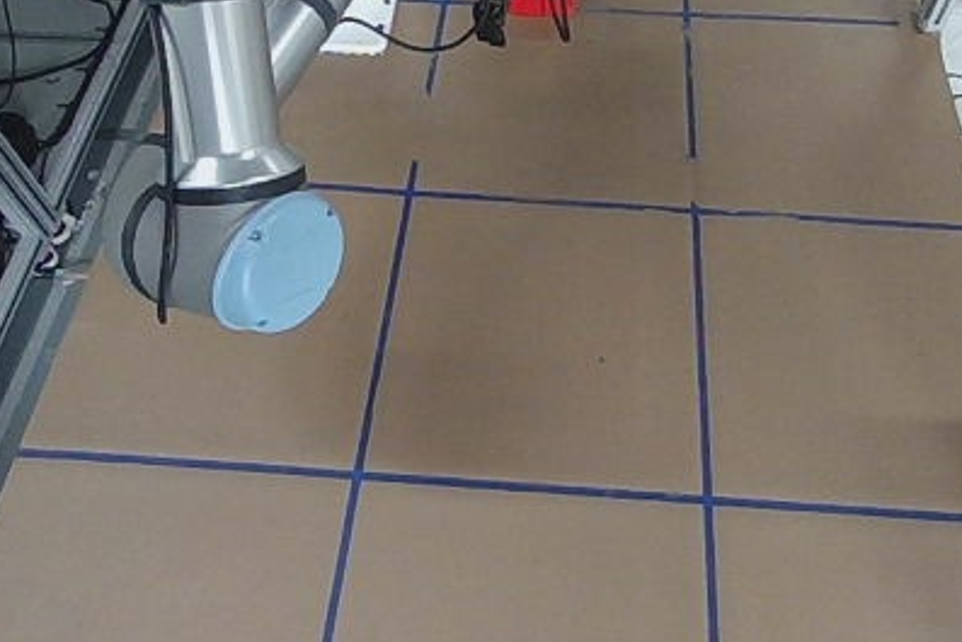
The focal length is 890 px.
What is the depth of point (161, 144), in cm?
80.3
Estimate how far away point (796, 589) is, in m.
0.954
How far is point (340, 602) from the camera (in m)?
0.944
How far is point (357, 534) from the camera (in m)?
0.983
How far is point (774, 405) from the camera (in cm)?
107.4
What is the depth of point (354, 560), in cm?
97.0
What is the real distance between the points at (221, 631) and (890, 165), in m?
1.046
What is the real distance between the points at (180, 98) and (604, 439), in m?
0.623
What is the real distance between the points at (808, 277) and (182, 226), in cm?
80.5
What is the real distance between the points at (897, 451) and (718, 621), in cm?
29.5
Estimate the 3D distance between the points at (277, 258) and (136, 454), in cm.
49.9
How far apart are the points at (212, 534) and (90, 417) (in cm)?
21.8
